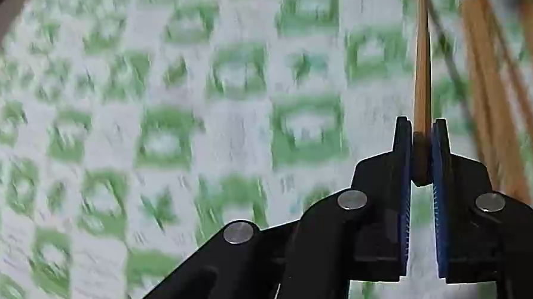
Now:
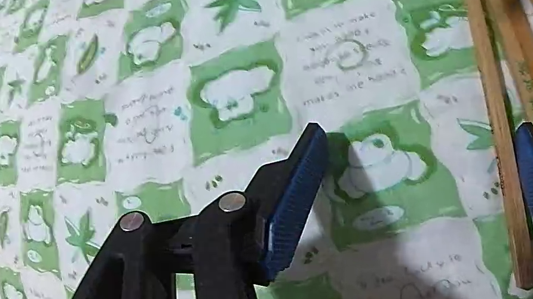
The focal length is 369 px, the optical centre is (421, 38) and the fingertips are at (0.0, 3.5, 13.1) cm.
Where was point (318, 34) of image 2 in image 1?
[371, 97]
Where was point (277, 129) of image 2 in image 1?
[338, 155]
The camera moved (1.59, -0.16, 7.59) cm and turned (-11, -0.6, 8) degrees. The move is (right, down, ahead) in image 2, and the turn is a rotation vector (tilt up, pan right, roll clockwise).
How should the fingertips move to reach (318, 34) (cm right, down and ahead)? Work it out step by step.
Match in image 1: (371, 97)
Lens distortion: small
Corrected for the turn = (371, 97) rotated by (11, 0.6, -8) degrees = (379, 32)
Shift in x = 379 - 318 = 61 px
Pixels from centre = 379 - 421 = -42 px
Depth = (focal length × move right - pixels from centre × move ahead) / shift = (369 × 1.59 - (-42) × 7.59) / 61 = (586.71 - (-318.78)) / 61 = 905.49 / 61 = 14.8 cm
Right of the camera ≈ -4.3 cm
Down from the camera ≈ -0.1 cm
From the fingertips = (right, down, depth) - fingertips = (-4.3, -0.1, 14.8) - (0.0, 3.5, 13.1) = (-4.3, -3.6, 1.7) cm
Between the fingers? no
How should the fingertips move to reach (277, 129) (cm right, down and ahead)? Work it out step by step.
Match in image 1: (338, 155)
Lens distortion: significant, but it mostly cancels in the depth
Corrected for the turn = (338, 155) rotated by (11, 0.6, -8) degrees = (357, 90)
Shift in x = 357 - 277 = 80 px
Pixels from centre = 357 - 421 = -64 px
Depth = (focal length × move right - pixels from centre × move ahead) / shift = (369 × 1.59 - (-64) × 7.59) / 80 = (586.71 - (-485.76)) / 80 = 1072.47 / 80 = 13.4 cm
Right of the camera ≈ -5.7 cm
Down from the camera ≈ 3.6 cm
From the fingertips = (right, down, depth) - fingertips = (-5.7, 3.6, 13.4) - (0.0, 3.5, 13.1) = (-5.7, 0.1, 0.3) cm
Between the fingers? no
